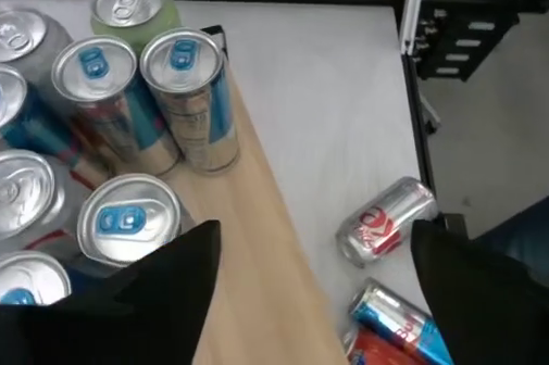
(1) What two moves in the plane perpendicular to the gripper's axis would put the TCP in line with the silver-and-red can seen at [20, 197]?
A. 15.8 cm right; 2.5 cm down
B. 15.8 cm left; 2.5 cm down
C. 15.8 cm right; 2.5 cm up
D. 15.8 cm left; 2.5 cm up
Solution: B
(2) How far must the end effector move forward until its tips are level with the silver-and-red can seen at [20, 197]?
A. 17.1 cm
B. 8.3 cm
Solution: B
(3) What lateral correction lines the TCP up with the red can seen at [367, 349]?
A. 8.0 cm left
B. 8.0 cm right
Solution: B
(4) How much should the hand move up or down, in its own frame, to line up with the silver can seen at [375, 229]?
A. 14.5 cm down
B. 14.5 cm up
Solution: A
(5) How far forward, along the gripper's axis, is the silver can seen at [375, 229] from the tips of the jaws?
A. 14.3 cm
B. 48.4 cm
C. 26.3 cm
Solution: C
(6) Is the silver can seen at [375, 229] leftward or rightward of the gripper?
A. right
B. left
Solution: A
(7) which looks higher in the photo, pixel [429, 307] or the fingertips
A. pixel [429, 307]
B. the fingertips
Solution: B
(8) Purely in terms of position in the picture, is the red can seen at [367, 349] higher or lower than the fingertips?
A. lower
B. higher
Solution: A
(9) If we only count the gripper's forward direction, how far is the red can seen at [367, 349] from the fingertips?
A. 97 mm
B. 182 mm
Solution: B
